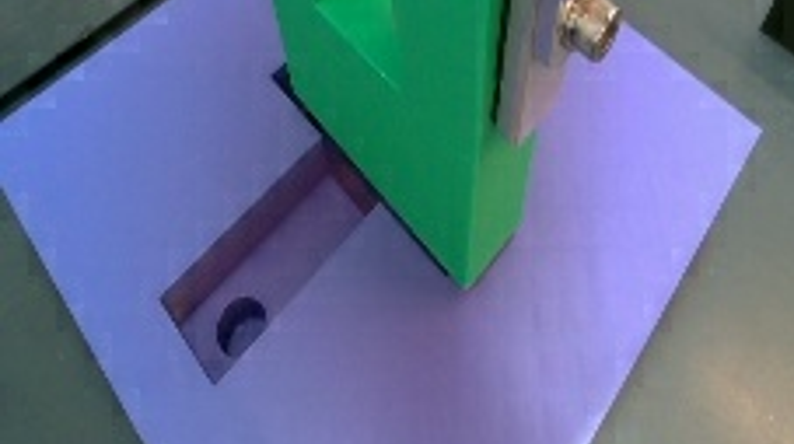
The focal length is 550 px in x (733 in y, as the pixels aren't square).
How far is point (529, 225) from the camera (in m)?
0.208
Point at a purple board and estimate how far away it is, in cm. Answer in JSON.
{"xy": [397, 435], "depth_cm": 17.3}
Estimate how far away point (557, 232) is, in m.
0.207
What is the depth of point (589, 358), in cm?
18.6
